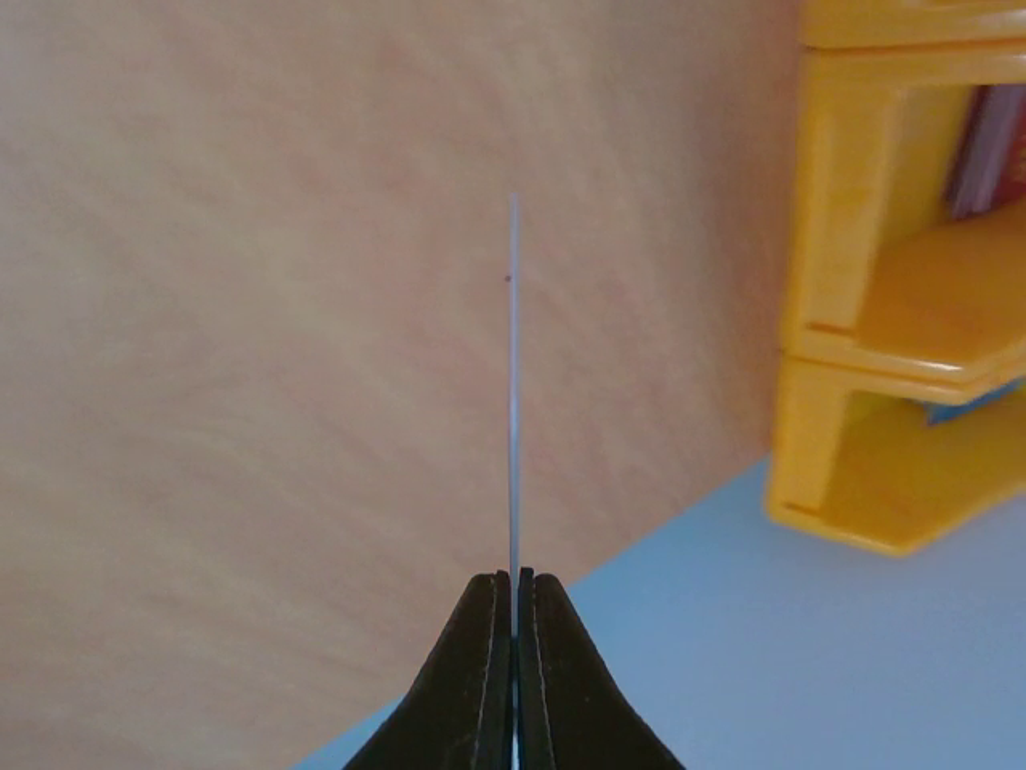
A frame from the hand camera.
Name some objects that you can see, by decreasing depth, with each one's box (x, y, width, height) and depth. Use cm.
- blue item: [925, 380, 98, 47], 34.7 cm
- yellow plastic storage bin: [770, 359, 256, 196], 34.3 cm
- red item: [992, 107, 34, 100], 28.2 cm
- yellow plastic storage bin: [784, 42, 242, 346], 27.0 cm

